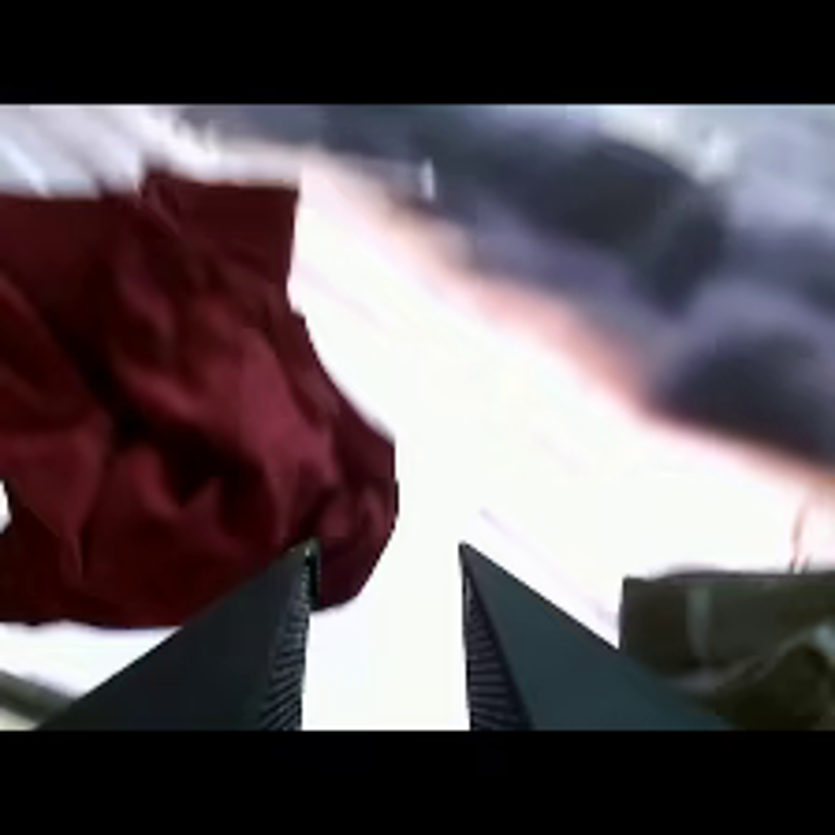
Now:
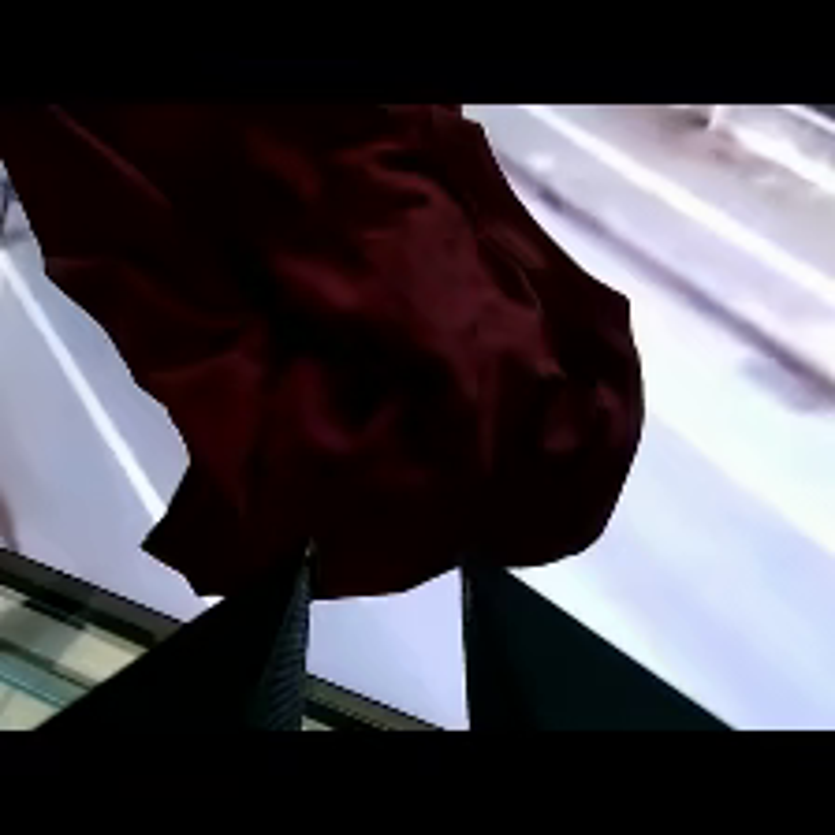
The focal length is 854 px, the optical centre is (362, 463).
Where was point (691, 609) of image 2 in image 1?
[417, 670]
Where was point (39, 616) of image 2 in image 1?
out of view
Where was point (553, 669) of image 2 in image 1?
on the gripper
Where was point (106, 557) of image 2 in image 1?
out of view
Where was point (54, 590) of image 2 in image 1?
out of view
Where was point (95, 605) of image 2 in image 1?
out of view
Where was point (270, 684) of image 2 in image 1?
on the gripper
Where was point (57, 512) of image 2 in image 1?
out of view
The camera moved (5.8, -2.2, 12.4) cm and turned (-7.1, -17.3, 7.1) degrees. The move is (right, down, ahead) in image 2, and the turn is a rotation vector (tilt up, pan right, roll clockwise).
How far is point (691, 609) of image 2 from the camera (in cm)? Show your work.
Match in image 1: (417, 670)
Lens distortion: small
With the camera's turn undone = (417, 670) rotated by (7.1, 17.3, -7.1) degrees = (705, 546)
Parallax in y = 546 − 609 = -63 px
Pixels from centre = 546 − 463 = 83 px
Depth = (focal length × move down − pixels from centre × move ahead) ÷ parallax = (854 × (-2.2) − 83 × 12.4) ÷ (-63) = (-1878.8 − 1029.2) ÷ (-63) = -2908 ÷ (-63) = 46.2 cm
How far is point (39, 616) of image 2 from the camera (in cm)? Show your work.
Match in image 1: out of view, so can't triangulate
Depth by eye ≈ 58.5 cm
